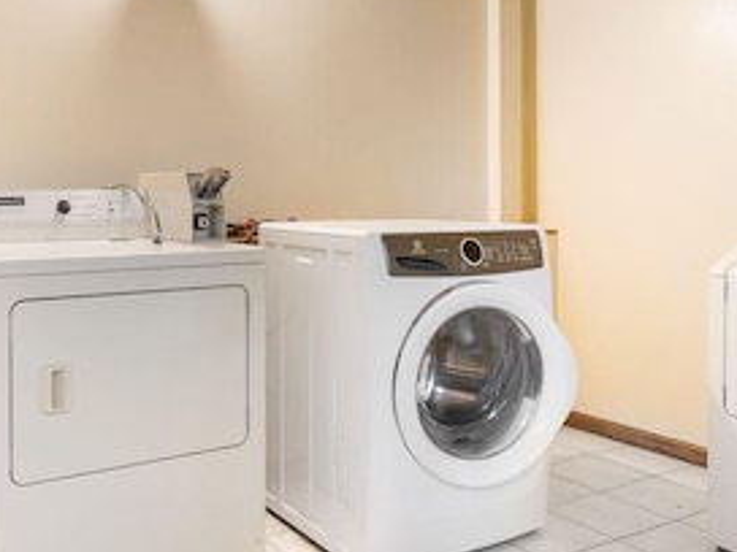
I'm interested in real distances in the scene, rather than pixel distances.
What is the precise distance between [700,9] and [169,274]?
2.50 m

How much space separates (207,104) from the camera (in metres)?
3.22

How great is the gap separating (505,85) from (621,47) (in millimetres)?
581

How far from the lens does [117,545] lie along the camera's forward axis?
7.09ft

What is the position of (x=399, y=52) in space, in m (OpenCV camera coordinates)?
(0.14, -1.04, 3.80)

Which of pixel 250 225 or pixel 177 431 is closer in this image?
pixel 177 431

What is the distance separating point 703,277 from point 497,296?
1385 millimetres

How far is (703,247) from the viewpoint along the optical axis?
139 inches

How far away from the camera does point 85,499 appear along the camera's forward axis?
2.10 m

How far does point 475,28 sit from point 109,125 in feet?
6.35

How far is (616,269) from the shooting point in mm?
3877

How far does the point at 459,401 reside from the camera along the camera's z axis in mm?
2875

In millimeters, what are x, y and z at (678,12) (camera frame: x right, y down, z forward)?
(1298, -1117, 3482)

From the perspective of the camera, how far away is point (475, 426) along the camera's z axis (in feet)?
9.40

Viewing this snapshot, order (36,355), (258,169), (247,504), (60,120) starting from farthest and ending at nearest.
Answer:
(258,169), (60,120), (247,504), (36,355)

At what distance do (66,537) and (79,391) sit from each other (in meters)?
0.35

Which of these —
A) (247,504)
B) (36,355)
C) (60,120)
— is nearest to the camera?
(36,355)

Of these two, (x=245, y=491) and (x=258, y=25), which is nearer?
(x=245, y=491)

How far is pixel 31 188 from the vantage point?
2.82 meters

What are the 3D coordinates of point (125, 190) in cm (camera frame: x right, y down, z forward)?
(-86, -31, 292)

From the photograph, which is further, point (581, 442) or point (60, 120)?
point (581, 442)

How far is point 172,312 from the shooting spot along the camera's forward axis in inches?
85.9

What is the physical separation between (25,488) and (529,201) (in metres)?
2.91
